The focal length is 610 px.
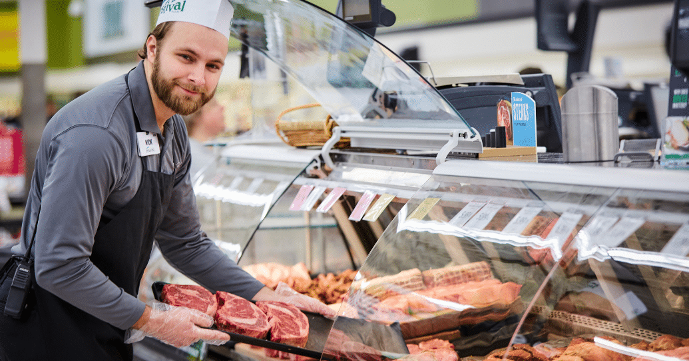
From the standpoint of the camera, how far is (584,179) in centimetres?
161

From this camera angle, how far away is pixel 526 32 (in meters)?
7.20

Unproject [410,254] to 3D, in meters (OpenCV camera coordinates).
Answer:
(0.20, 0.23, 1.86)

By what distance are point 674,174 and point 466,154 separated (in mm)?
717

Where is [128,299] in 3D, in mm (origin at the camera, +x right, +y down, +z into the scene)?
(-645, 355, 1798)

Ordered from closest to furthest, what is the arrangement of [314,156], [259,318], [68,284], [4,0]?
[68,284] < [259,318] < [314,156] < [4,0]

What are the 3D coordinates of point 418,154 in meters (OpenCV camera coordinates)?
(0.28, -0.10, 2.27)

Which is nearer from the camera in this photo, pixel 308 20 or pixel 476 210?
pixel 476 210

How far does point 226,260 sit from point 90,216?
0.71 meters

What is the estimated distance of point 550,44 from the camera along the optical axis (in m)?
4.30

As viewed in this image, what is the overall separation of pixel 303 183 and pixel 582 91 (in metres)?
1.14

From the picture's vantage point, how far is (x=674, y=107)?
220 cm

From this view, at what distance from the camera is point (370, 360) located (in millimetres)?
1739

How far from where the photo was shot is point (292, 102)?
4.33m

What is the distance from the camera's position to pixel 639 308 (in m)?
1.80

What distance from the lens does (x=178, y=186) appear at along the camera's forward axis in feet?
7.37

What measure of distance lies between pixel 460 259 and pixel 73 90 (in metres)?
10.4

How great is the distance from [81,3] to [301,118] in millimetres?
7455

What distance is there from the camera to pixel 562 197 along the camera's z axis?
1.67 metres

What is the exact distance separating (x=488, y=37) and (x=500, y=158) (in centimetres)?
578

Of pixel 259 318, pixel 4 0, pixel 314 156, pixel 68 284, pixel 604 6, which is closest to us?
pixel 68 284

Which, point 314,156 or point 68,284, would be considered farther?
point 314,156

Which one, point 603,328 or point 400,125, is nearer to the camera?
point 603,328
